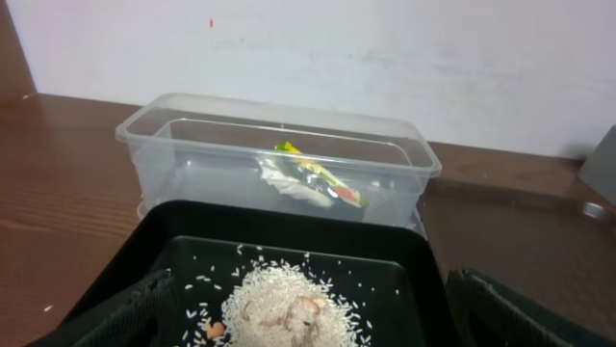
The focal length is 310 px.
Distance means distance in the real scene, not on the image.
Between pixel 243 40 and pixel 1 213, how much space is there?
16.01 inches

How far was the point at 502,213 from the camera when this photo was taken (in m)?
0.430

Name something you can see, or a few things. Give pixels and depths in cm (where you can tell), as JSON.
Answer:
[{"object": "wrapper", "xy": [318, 178], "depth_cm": 30.4}, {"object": "clear tub", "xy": [192, 145]}, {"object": "black tray", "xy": [288, 224], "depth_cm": 31.5}]

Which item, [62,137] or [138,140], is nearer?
[138,140]

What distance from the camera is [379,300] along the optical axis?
28.7 centimetres

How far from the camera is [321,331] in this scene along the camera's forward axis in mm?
250

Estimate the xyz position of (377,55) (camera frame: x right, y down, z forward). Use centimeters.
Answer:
(11.8, -20.7, 54.5)

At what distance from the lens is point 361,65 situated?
1.822 ft

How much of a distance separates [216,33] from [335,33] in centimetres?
20.7

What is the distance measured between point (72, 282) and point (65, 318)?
9.0 centimetres

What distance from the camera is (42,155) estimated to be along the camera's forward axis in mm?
428

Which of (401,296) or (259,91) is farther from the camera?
(259,91)

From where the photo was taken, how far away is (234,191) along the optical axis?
318 mm

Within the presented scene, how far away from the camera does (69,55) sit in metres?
0.570

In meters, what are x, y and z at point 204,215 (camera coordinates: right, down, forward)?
(-0.107, 0.042, 0.316)

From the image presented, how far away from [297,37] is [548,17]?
0.410 meters

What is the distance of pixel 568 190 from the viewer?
0.511 metres

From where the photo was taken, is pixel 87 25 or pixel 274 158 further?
pixel 87 25
